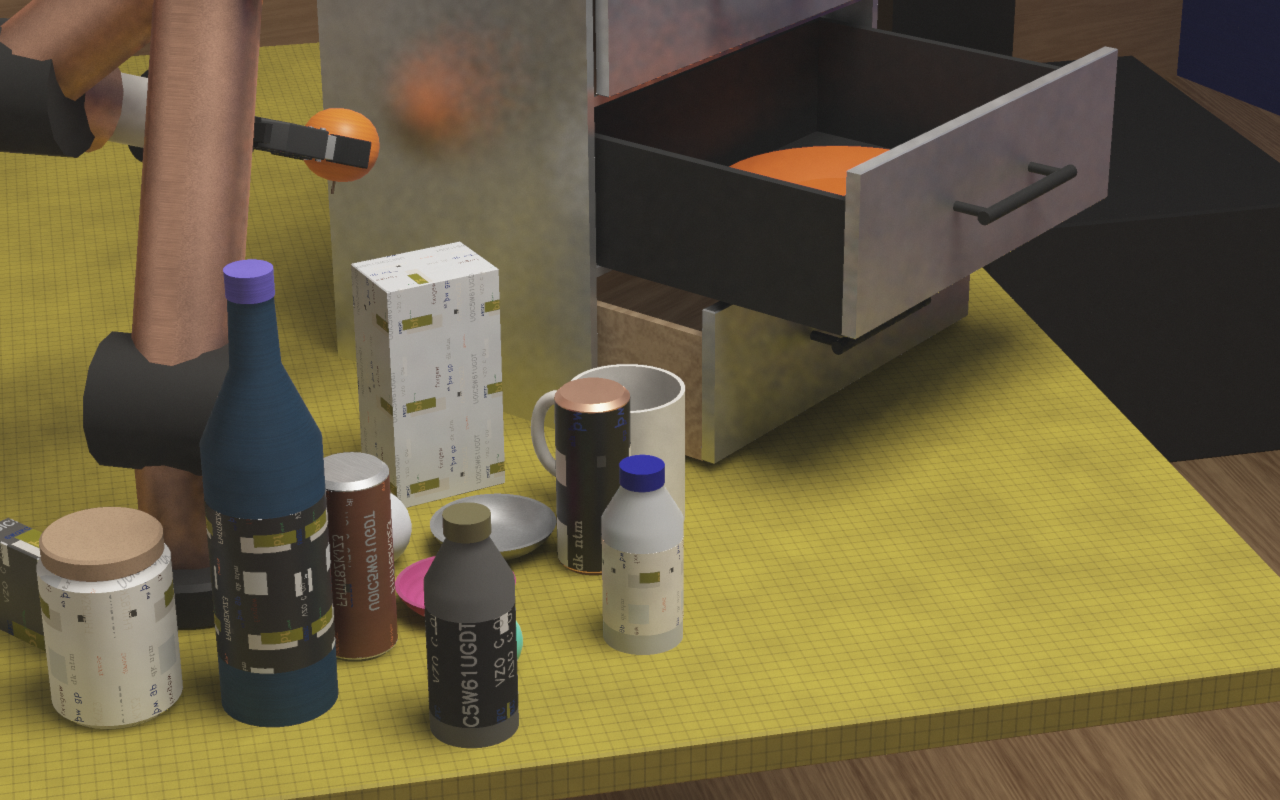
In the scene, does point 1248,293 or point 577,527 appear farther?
point 1248,293

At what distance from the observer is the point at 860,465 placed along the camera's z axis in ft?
6.565

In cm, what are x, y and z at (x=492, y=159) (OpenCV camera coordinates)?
(-11.4, -18.6, 200.6)

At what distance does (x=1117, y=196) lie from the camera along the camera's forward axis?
3.750 m

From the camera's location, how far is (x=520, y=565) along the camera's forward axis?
6.093 feet

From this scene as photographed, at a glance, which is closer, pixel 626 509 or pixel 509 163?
pixel 626 509

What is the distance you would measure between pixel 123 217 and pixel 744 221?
84.4 centimetres

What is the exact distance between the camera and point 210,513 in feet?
5.299

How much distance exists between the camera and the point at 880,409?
2.094 meters

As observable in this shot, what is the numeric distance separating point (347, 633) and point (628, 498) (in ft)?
0.682

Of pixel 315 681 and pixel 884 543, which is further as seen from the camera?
pixel 884 543

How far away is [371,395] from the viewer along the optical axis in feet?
6.344

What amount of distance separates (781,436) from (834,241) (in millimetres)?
253

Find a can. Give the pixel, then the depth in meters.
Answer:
[588, 465], 1.802 meters

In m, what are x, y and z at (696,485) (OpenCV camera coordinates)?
(0.043, 0.065, 1.971)

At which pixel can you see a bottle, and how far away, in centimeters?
(471, 634), 160.2 centimeters

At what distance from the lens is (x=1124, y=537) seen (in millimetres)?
1890

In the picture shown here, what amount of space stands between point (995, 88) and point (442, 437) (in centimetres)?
56.3

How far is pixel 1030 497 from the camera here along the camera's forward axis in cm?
195.0
